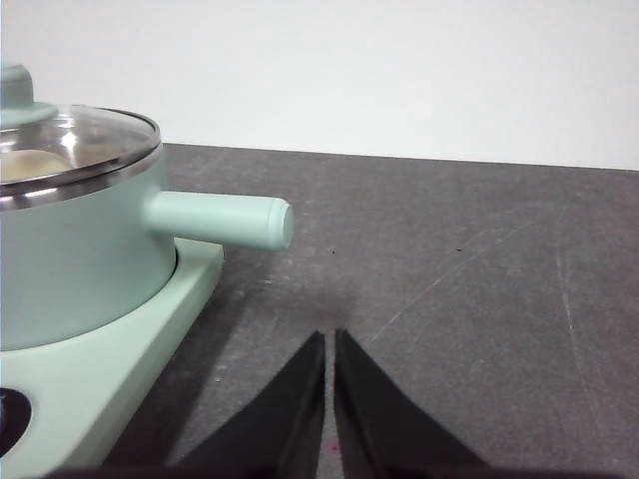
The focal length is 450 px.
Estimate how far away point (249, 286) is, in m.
0.392
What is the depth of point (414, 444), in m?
0.071
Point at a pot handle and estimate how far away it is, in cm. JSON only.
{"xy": [254, 222], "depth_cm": 24.9}
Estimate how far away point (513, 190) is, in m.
0.606
